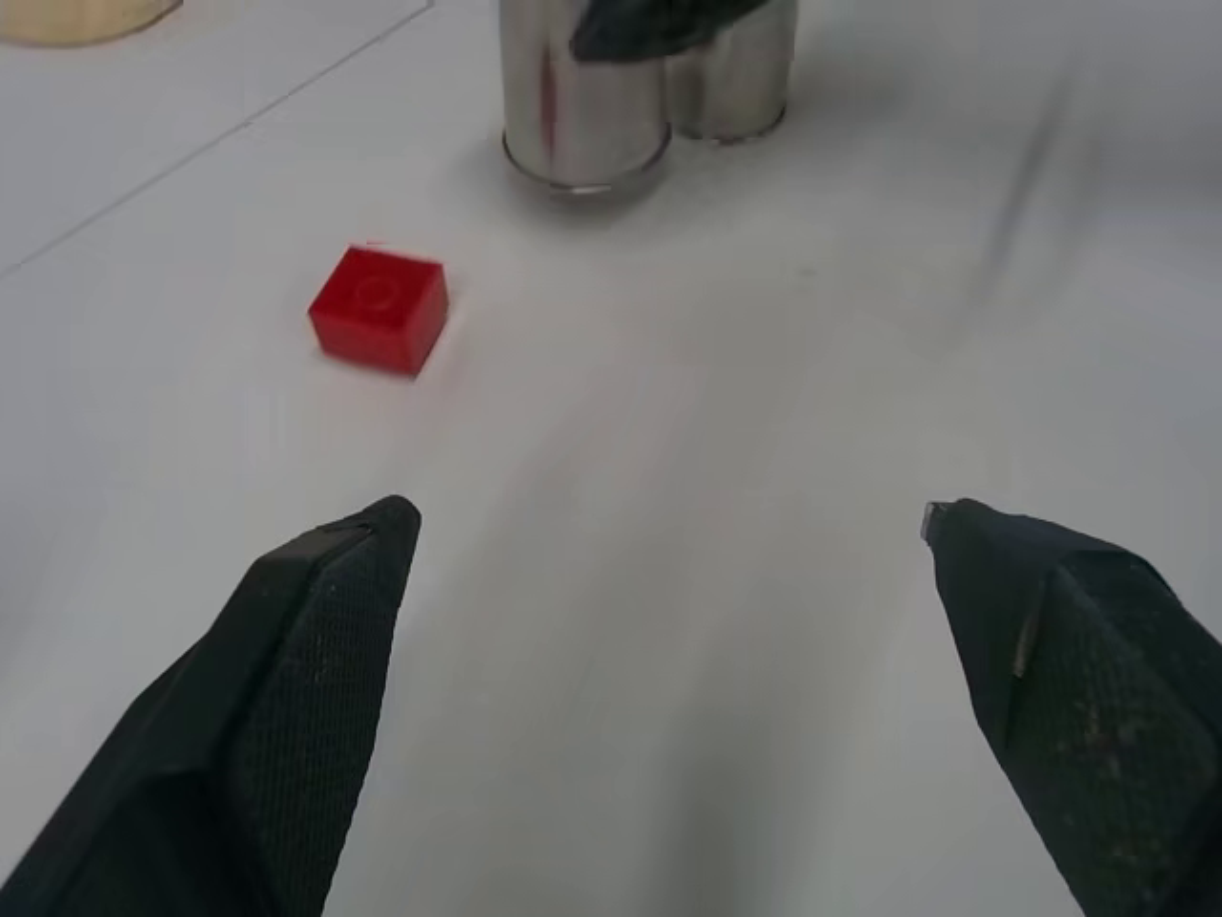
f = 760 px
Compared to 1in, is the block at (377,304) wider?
Yes
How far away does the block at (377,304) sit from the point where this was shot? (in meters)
The block at (377,304) sits about 0.23m away.
